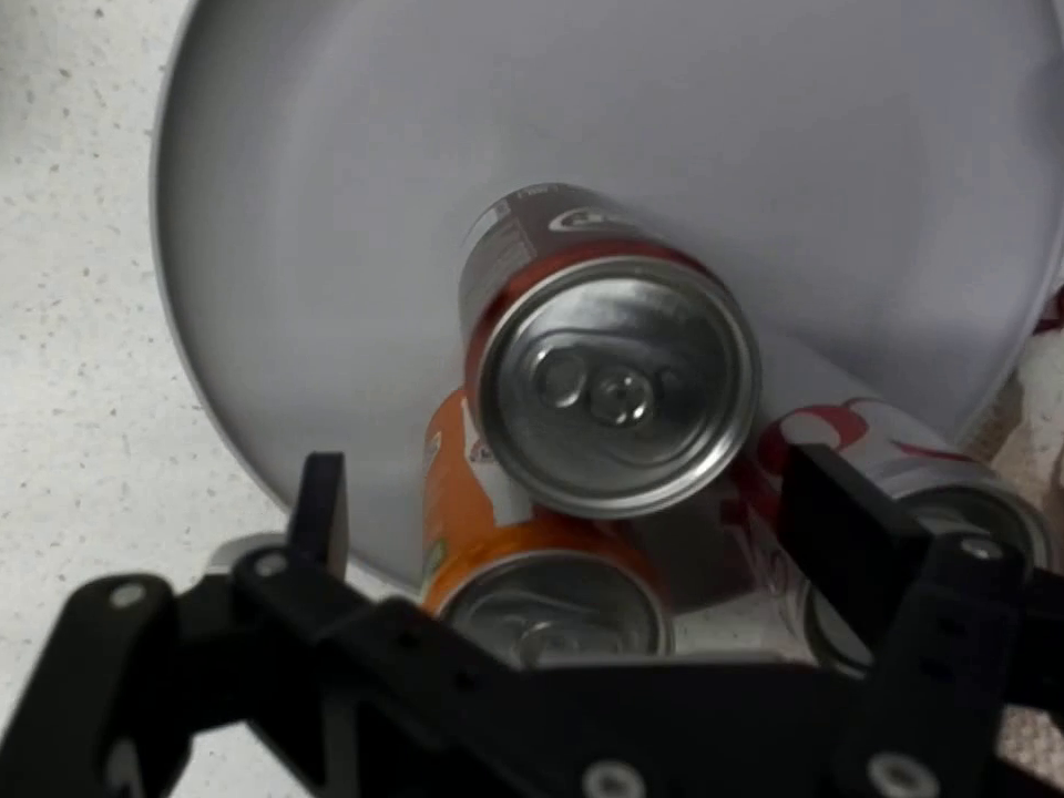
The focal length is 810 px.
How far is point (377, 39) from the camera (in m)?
0.23
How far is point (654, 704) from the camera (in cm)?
8.7
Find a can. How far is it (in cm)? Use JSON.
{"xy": [609, 341], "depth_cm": 15.3}
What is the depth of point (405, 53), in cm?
23.2
